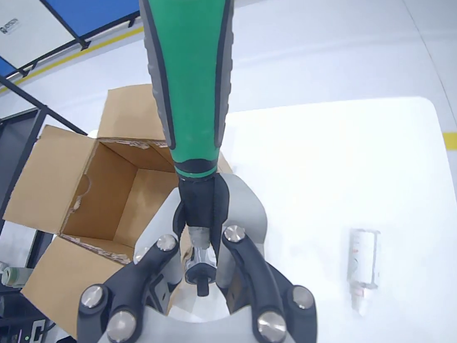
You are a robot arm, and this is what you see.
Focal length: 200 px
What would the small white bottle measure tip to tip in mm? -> 140
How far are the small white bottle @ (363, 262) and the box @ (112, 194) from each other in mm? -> 541
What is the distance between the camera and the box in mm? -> 509
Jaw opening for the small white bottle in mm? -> 49
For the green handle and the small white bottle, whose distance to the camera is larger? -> small white bottle
